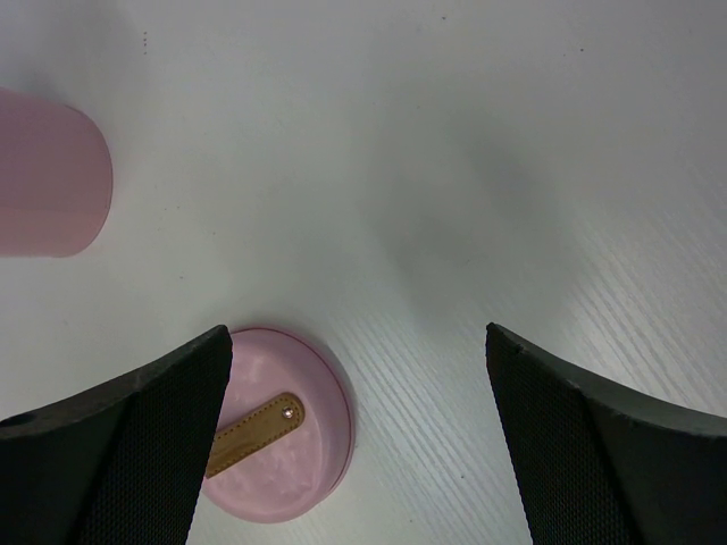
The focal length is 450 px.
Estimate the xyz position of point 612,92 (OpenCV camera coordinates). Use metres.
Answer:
(0.109, -0.078, 0.190)

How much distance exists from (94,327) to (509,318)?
0.886ft

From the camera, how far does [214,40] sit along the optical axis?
0.845 ft

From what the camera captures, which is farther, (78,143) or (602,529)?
(78,143)

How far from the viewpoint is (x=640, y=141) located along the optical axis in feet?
0.614

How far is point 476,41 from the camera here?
0.682 feet

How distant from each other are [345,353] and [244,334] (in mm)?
56

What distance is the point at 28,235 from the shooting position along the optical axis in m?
0.259

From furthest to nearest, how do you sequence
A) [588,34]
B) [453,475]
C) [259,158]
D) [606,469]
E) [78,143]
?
[78,143], [259,158], [453,475], [588,34], [606,469]

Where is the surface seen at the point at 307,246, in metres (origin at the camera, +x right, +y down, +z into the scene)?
(-0.030, -0.015, 0.243)

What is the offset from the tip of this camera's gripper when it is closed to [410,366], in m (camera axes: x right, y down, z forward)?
(0.027, 0.027, 0.078)

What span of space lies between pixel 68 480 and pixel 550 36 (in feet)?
0.753

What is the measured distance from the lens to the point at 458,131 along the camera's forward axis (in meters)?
0.213

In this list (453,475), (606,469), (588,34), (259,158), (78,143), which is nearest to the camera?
(606,469)

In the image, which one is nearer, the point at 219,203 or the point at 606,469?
the point at 606,469

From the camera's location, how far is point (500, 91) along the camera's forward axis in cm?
20.5

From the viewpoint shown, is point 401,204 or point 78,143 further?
point 78,143

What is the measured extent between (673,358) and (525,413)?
0.384 ft

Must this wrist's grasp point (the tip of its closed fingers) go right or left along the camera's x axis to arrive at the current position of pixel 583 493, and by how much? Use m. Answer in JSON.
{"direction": "right", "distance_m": 0.044}

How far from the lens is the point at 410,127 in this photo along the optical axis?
221 mm

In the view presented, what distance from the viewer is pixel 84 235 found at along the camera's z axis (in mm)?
289

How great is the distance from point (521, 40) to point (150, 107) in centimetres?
21.9

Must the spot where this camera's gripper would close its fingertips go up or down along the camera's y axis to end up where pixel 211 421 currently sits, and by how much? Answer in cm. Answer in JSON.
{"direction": "down", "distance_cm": 2.2}

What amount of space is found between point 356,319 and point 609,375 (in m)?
0.122

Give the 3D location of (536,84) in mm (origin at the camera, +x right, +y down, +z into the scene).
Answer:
(79, -86, 200)

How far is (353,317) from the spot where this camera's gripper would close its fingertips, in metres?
0.087

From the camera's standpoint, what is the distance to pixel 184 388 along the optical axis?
10.9cm
